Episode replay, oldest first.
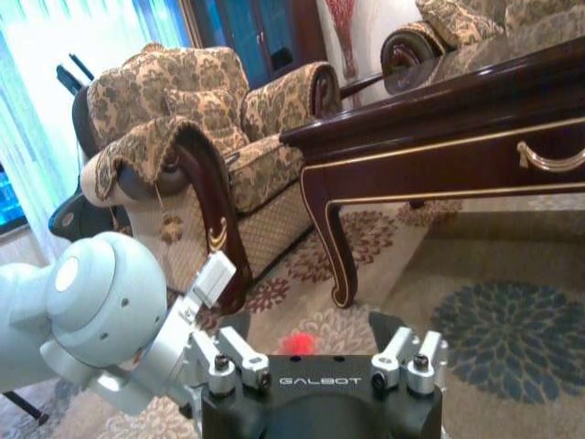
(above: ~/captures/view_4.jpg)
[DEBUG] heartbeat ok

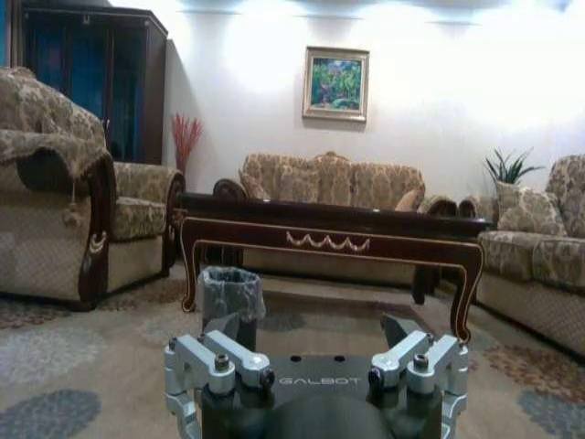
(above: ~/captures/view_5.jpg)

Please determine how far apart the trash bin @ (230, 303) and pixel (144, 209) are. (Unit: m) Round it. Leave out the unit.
1.1
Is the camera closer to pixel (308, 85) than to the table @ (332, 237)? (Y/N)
N
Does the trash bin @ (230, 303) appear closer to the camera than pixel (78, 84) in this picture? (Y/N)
Y
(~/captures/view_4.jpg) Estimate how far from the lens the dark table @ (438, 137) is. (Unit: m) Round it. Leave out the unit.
0.7
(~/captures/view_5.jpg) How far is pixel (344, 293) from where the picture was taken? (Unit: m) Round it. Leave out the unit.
2.4
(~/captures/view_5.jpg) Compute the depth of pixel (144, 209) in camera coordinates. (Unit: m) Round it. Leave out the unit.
1.9
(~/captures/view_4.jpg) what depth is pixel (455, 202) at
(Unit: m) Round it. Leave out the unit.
1.4
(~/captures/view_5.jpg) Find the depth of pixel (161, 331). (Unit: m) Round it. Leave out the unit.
1.4
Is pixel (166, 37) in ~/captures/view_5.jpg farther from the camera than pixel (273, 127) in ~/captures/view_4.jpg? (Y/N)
Y
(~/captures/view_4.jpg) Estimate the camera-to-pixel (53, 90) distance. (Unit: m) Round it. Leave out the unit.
2.8
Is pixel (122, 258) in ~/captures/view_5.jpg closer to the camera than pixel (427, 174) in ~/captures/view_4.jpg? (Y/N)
N
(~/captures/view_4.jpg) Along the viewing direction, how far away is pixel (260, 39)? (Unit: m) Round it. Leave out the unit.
3.1
